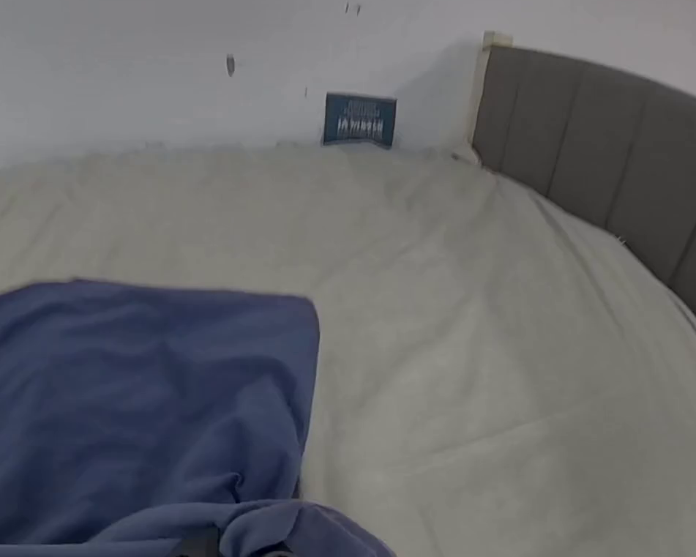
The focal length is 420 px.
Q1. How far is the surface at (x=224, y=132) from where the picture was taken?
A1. 92.4 centimetres

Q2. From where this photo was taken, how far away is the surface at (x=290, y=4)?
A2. 81.9 centimetres

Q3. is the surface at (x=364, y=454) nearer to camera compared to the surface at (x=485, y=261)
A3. Yes

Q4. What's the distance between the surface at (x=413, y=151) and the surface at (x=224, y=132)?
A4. 44.4 centimetres

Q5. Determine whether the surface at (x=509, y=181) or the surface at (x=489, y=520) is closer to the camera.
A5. The surface at (x=489, y=520)

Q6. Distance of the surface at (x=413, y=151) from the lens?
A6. 97.7 centimetres

